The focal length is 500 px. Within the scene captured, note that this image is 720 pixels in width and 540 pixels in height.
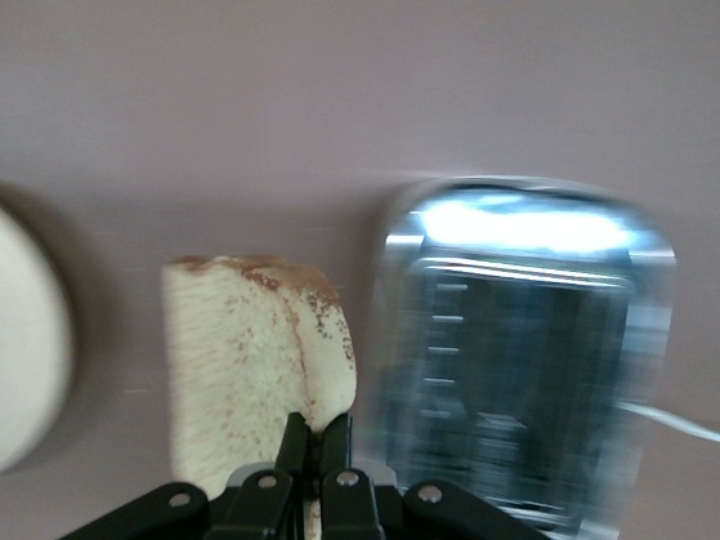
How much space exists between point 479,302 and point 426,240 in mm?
48

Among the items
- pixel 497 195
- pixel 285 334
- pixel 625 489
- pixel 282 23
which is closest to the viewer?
pixel 285 334

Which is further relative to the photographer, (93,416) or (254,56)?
(93,416)

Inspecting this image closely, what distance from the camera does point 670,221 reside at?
17.77 inches

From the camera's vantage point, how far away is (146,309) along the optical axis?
1.566 ft

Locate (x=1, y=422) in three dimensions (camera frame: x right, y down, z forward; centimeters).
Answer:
(-34.6, 14.7, 47.5)

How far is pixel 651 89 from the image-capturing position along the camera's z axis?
0.43 metres

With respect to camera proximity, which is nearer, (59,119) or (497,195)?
(497,195)

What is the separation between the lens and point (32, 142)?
0.45 m

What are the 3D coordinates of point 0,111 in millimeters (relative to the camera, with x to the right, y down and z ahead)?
(-334, -147, 450)

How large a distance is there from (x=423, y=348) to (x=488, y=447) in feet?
0.26

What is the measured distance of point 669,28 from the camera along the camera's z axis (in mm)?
426

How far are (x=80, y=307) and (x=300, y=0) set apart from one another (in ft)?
1.16

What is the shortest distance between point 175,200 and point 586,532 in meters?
0.41

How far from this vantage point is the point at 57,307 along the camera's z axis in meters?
0.47

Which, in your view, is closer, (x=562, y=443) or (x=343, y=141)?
(x=562, y=443)

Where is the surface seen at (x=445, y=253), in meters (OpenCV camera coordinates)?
(0.047, -0.009, 0.279)

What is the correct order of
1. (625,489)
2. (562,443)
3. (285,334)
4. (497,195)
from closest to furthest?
(285,334) < (497,195) < (562,443) < (625,489)

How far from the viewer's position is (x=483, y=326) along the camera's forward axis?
294 millimetres

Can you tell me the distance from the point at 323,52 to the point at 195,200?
17.8cm

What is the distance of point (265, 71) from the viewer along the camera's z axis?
17.27 inches

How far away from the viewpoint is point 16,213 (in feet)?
1.53

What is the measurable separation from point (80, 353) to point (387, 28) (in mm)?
424
